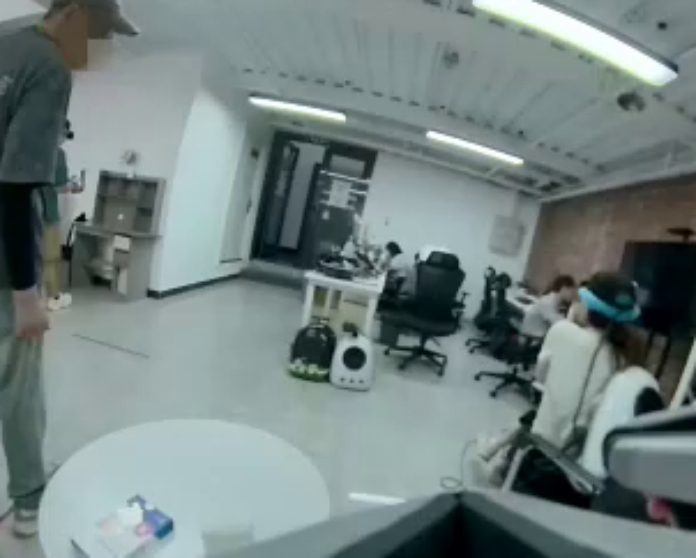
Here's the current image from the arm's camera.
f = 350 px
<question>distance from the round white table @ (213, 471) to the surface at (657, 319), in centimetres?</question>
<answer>290.0 cm.</answer>
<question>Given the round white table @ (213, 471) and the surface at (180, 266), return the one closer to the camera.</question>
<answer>The round white table @ (213, 471).</answer>
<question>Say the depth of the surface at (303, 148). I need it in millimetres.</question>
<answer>5894 mm.</answer>
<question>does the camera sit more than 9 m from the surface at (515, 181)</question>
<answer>No.</answer>
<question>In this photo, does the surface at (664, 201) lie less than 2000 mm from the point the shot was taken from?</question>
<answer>No.</answer>
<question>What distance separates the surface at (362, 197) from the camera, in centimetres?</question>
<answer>554.3 cm.</answer>
